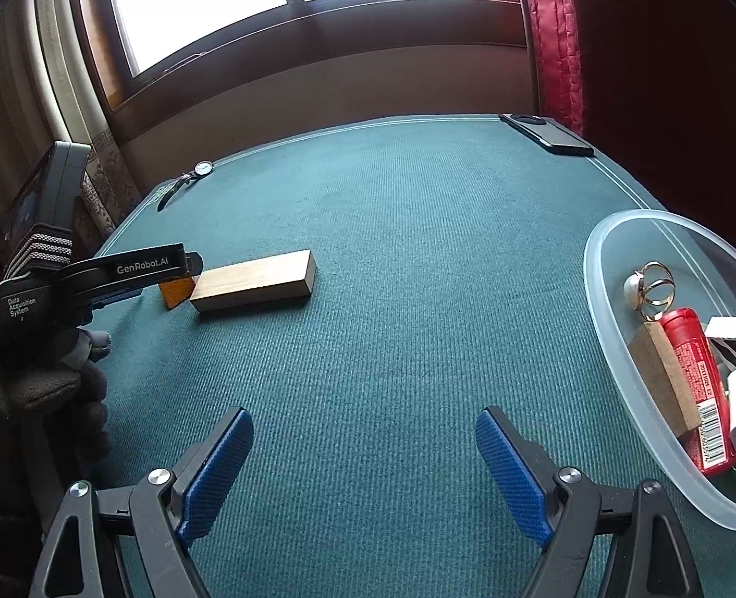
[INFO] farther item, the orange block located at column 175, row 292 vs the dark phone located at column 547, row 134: the dark phone
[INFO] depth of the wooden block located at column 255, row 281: 0.200 meters
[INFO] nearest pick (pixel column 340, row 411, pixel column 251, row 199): pixel column 340, row 411
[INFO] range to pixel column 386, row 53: 0.510 meters
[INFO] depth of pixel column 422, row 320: 0.175 meters
